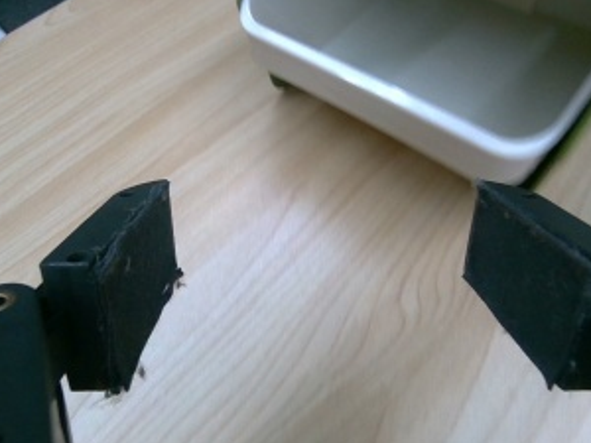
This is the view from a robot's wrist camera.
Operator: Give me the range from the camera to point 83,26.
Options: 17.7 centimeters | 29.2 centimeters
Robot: 29.2 centimeters
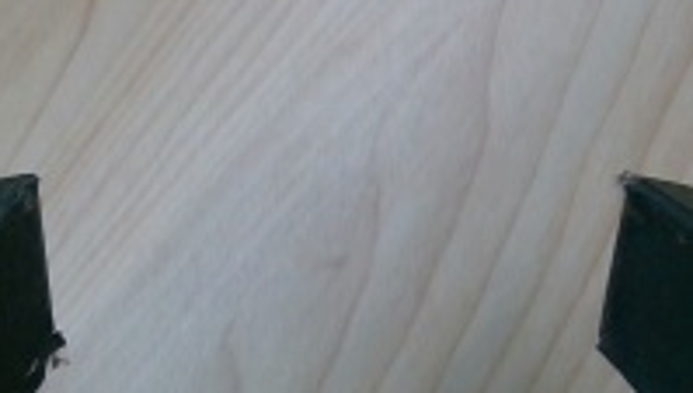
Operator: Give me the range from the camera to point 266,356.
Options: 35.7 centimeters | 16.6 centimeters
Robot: 16.6 centimeters
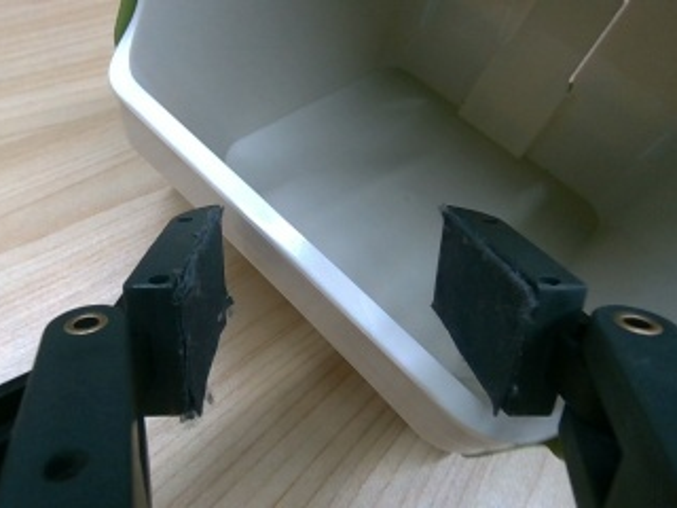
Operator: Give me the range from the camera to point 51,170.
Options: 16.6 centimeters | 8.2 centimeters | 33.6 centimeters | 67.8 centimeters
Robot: 16.6 centimeters
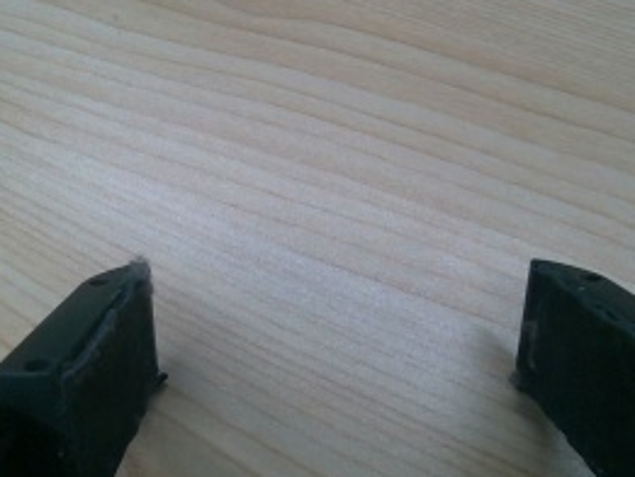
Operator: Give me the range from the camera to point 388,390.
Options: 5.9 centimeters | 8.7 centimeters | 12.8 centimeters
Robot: 12.8 centimeters
